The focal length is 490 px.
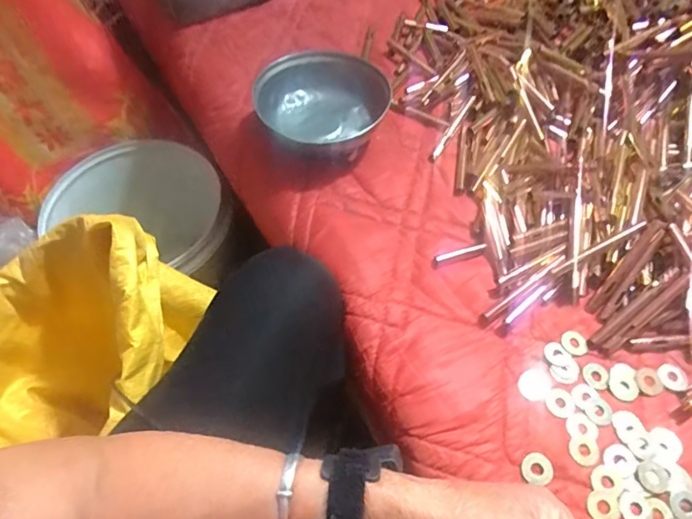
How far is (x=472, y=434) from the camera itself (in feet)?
1.194

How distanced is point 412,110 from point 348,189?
0.131 m

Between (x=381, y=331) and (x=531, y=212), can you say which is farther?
(x=531, y=212)

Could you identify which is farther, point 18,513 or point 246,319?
point 246,319

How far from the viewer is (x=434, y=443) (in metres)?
0.365

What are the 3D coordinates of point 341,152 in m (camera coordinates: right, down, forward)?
(-0.005, -0.110, 0.496)

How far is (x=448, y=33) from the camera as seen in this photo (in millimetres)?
618

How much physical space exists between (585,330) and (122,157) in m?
0.748

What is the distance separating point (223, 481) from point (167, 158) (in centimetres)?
68.9

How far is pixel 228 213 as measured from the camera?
0.686m

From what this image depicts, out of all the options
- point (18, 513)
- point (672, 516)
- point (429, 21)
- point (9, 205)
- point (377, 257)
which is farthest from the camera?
point (9, 205)

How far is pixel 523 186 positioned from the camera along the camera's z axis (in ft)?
1.546

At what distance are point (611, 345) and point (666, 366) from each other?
4.4 centimetres

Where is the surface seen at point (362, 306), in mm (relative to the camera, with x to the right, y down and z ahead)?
(14, 41, 423)

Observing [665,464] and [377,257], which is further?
[377,257]

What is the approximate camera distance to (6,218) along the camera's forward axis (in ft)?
2.529

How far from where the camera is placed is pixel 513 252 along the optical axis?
17.15 inches

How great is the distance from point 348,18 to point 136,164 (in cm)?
43.7

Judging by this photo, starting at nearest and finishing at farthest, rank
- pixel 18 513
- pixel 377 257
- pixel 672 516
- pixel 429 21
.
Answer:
pixel 18 513 → pixel 672 516 → pixel 377 257 → pixel 429 21

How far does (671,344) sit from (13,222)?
35.16 inches

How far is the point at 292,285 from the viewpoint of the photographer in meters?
0.415

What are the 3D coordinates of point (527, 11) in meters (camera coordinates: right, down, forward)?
(0.239, -0.328, 0.642)

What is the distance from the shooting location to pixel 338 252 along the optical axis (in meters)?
0.451
